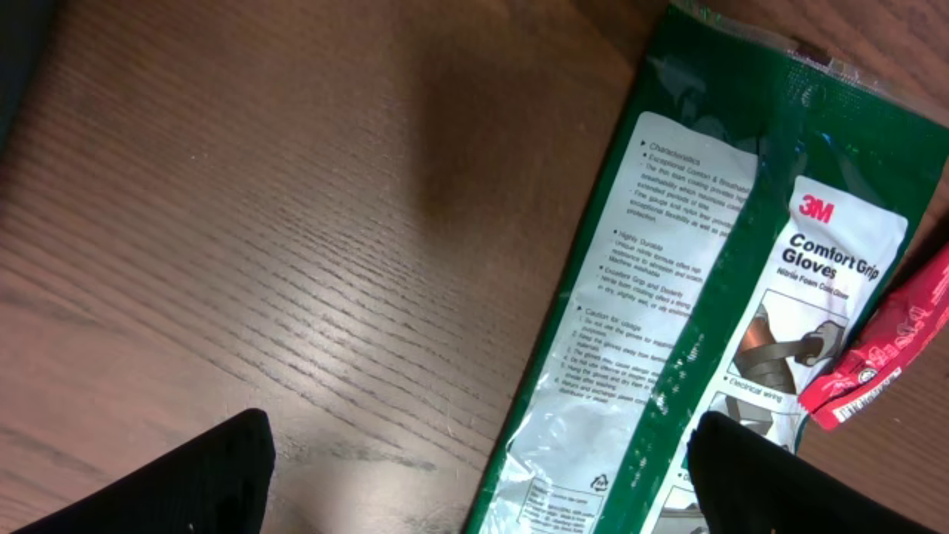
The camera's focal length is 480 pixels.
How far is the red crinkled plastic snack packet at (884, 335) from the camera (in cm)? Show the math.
Actual span ≈ 2.3 cm
Opposite edges: (869, 322), (911, 360)
Span in the image = √((911 - 869)² + (360 - 322)²) = 57 px
Depth = focal length × actual span / span in the image = 480 × 2.3 / 57 = 19.4 cm
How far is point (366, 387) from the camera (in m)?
0.208
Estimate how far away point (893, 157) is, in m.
0.195
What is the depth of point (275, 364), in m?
0.204
